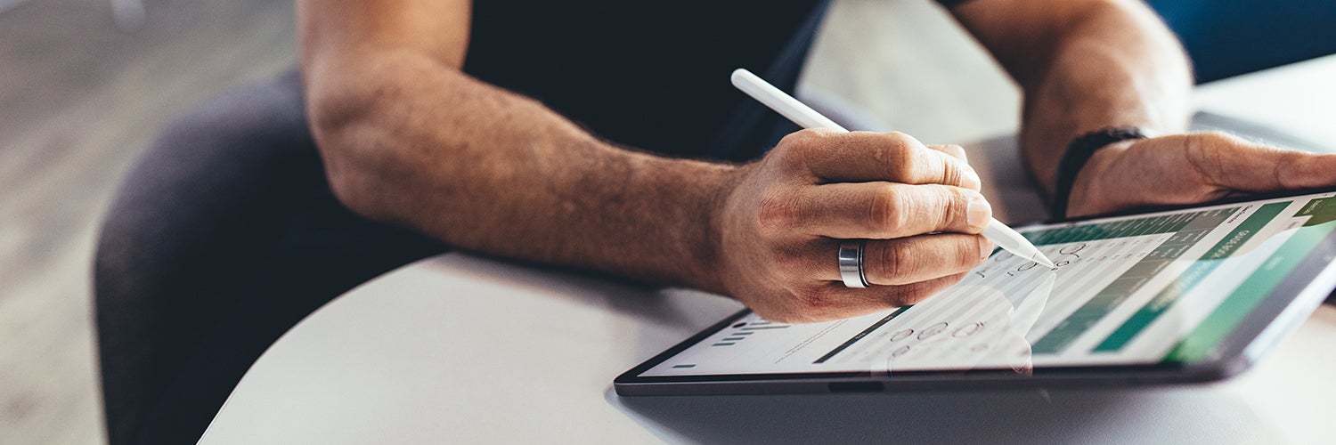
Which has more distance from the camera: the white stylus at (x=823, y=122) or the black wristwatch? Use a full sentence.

In terms of distance to the camera, between the black wristwatch and the white stylus at (x=823, y=122) the larger belongs to the black wristwatch.

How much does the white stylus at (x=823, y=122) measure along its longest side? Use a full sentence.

Judging from the image, the white stylus at (x=823, y=122) is about 157mm long.

